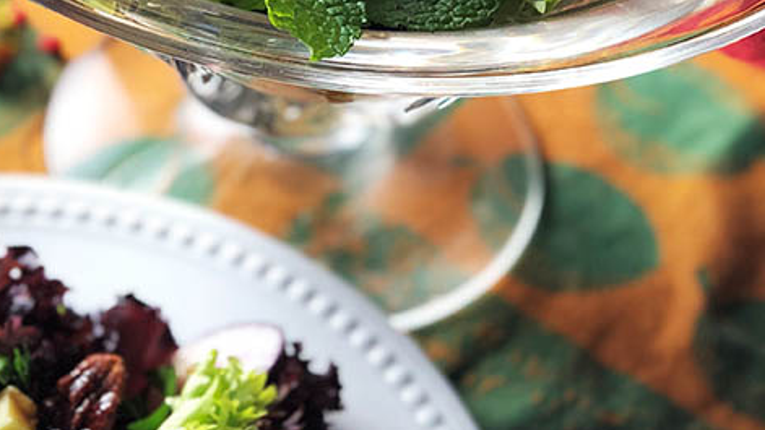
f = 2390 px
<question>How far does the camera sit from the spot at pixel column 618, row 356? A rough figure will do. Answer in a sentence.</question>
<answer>The picture puts the spot at pixel column 618, row 356 at a depth of 66 centimeters.</answer>
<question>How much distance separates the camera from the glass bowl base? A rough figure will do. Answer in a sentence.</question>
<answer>From the lens, the glass bowl base is about 71 centimeters away.</answer>
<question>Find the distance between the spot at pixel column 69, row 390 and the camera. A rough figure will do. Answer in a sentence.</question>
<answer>The spot at pixel column 69, row 390 lies at roughly 56 centimeters from the camera.</answer>
